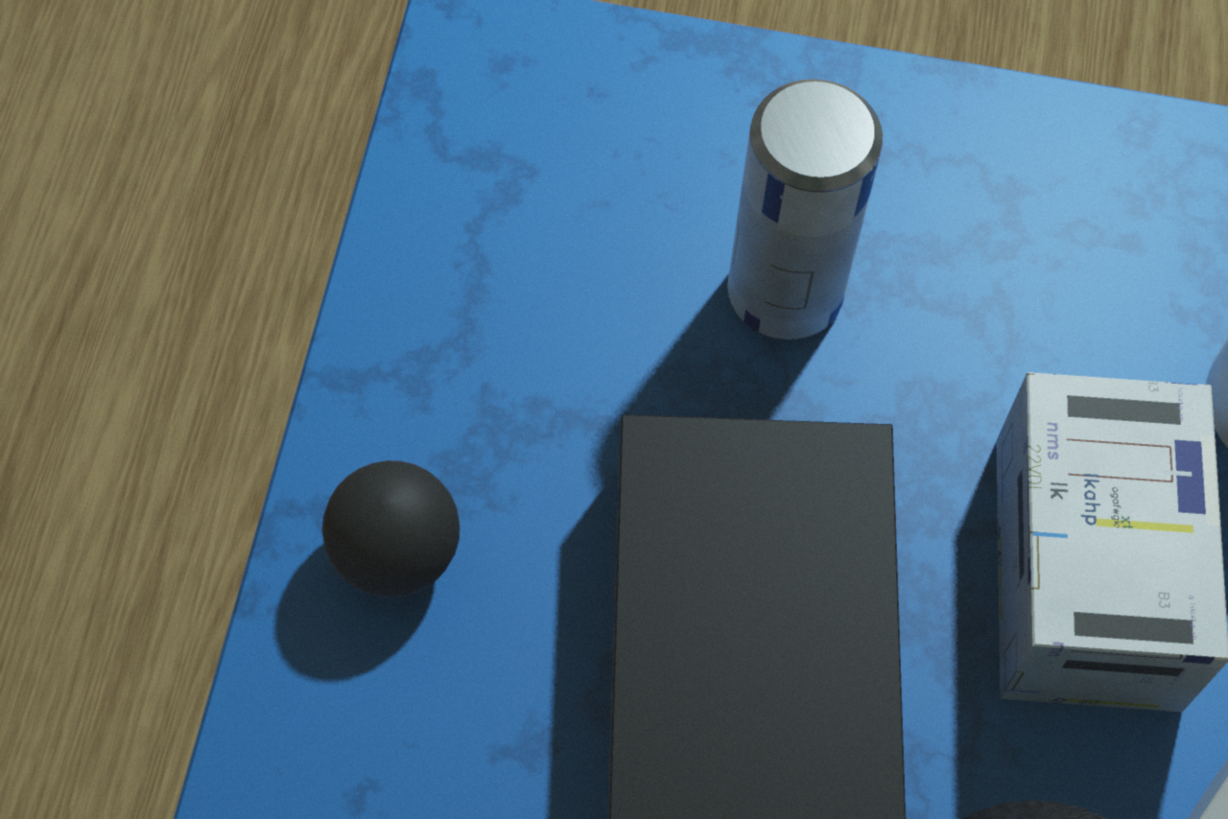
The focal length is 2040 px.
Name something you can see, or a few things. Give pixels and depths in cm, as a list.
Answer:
- box (1109, 544): 80.7 cm

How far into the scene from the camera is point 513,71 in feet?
3.219

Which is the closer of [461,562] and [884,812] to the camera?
[884,812]

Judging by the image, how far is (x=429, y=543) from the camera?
825 mm

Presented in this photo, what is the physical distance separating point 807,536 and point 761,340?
12.9 centimetres

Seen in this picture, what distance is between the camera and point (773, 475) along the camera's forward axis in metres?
0.833

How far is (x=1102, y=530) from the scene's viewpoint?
81.0 cm

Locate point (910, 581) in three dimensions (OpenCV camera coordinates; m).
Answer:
(0.127, 0.073, 0.871)

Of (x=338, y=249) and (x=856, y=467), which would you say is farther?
(x=338, y=249)

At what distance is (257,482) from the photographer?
179.9 cm

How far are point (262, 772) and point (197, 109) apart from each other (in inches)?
49.02

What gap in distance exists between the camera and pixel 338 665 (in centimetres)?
85.0

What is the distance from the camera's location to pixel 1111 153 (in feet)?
3.175

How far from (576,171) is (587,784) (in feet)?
0.962

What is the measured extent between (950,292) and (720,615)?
21.7 cm

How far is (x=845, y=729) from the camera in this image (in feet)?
2.581

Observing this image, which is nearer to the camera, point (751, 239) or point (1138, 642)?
point (1138, 642)

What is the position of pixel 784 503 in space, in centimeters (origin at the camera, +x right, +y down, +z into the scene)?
(6.9, 3.8, 82.7)
